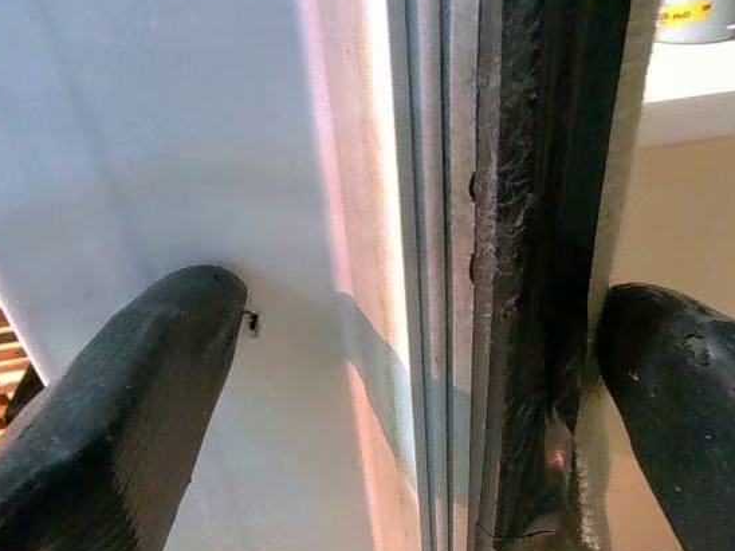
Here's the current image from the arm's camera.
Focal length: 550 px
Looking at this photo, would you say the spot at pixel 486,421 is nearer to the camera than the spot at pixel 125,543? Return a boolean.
false

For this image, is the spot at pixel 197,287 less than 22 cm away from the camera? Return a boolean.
true

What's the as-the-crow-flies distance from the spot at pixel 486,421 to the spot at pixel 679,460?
3.1 cm

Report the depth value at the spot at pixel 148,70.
8.1 cm

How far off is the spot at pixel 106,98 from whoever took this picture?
8.2 cm

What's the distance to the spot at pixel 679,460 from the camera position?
7.6 cm

